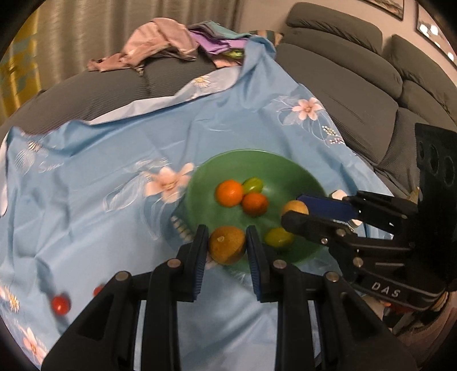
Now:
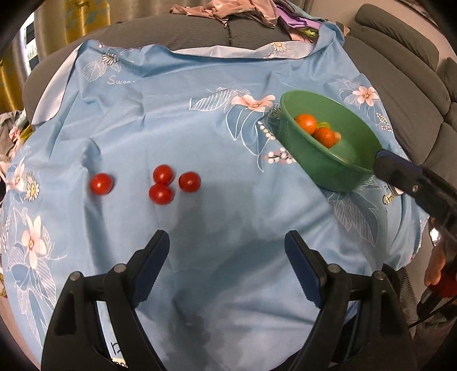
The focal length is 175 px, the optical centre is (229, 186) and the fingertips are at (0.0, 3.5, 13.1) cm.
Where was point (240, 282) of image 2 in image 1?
out of view
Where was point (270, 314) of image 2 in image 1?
out of view
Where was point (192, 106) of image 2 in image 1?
[107, 207]
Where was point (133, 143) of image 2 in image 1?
[72, 255]
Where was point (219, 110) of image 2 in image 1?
[133, 205]
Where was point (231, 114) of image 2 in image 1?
[146, 208]
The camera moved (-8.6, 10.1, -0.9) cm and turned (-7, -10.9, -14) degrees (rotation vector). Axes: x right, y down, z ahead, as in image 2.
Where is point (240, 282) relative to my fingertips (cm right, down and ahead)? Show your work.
In image 1: out of view, so can't triangulate
Depth ≈ 15.5 cm
Right of the camera ≈ 1.1 cm
Down from the camera ≈ 9.4 cm
From the fingertips = (right, down, depth) - fingertips = (1.1, 9.4, 15.5) - (0.0, 3.5, 13.1) = (1.1, 5.9, 2.4) cm
Is that point where the fingertips would close? no
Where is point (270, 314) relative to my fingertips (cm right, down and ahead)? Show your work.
In image 1: out of view, so can't triangulate
Depth ≈ 13.6 cm
Right of the camera ≈ 4.0 cm
Down from the camera ≈ 12.7 cm
From the fingertips = (right, down, depth) - fingertips = (4.0, 12.7, 13.6) - (0.0, 3.5, 13.1) = (4.0, 9.2, 0.5) cm
Is that point where the fingertips would close? no
